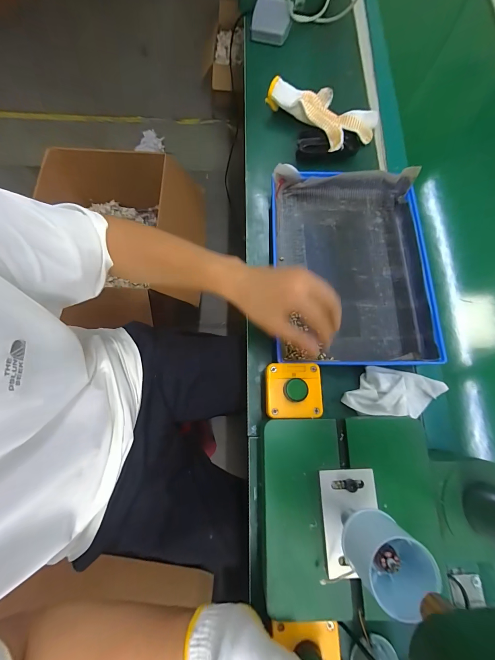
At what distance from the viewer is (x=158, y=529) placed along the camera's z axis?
469 millimetres

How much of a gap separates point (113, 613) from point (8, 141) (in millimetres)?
2131

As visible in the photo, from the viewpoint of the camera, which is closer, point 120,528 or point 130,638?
point 130,638

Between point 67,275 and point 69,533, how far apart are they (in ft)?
1.098

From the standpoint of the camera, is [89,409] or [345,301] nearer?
[89,409]

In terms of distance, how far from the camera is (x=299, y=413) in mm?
329

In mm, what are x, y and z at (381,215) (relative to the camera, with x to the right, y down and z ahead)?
(234, -200, 476)

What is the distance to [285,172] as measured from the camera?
447 millimetres

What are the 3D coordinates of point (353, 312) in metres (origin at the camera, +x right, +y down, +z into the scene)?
(0.165, -0.028, 0.425)

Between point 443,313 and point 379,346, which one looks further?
point 443,313

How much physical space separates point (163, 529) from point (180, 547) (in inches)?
2.39

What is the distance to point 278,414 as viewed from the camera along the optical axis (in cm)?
32.9

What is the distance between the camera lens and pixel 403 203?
1.533ft

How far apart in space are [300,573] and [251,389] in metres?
0.206

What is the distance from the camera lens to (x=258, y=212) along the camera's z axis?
19.10 inches

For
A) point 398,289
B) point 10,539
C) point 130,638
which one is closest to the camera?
point 10,539

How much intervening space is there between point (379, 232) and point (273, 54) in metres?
0.503

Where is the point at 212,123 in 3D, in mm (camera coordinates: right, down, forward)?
(-201, -1179, 1555)

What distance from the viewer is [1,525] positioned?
0.792ft

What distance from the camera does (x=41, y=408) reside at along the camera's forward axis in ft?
0.964

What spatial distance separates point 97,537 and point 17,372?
1.166ft

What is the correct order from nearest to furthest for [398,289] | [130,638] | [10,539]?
[10,539] < [130,638] < [398,289]

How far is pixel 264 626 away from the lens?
272 mm
